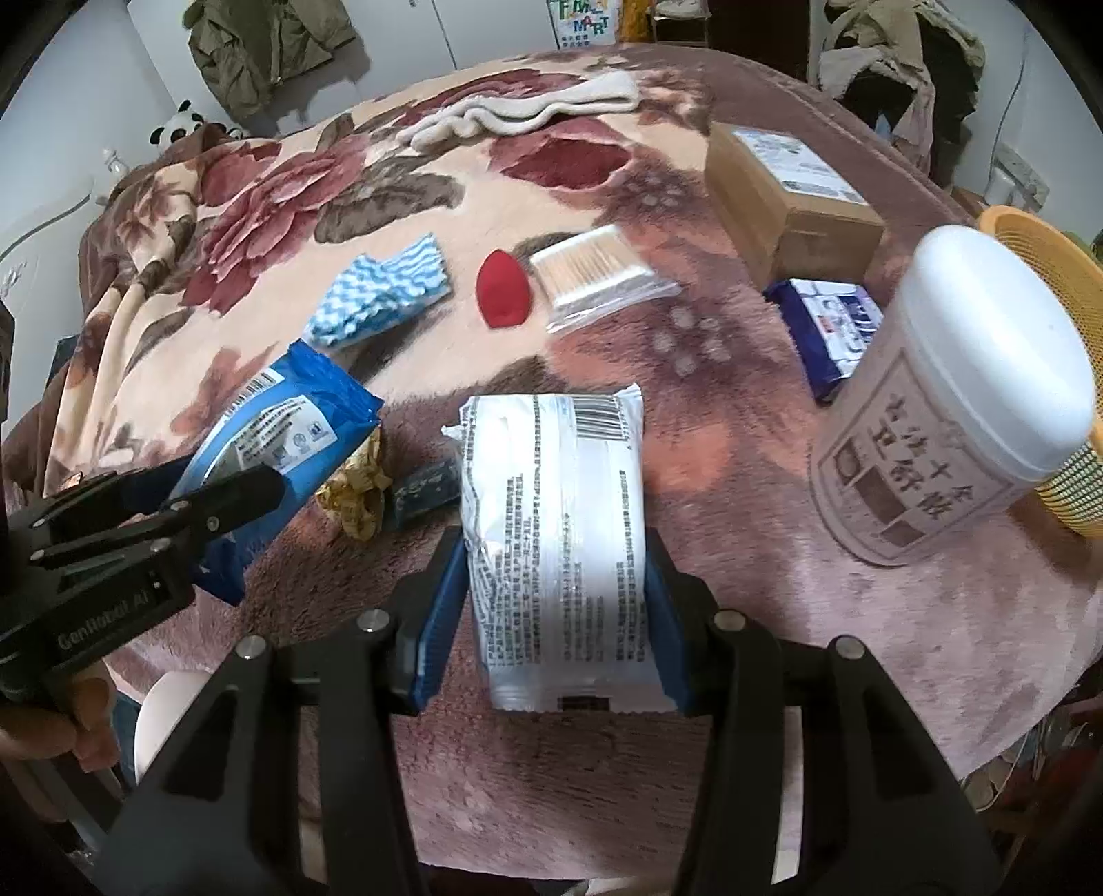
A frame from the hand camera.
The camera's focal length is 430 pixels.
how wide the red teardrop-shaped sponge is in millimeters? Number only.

38

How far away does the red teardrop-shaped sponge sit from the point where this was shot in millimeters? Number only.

281

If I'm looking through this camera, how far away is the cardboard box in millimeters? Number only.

206

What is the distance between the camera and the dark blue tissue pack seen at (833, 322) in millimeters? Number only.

216

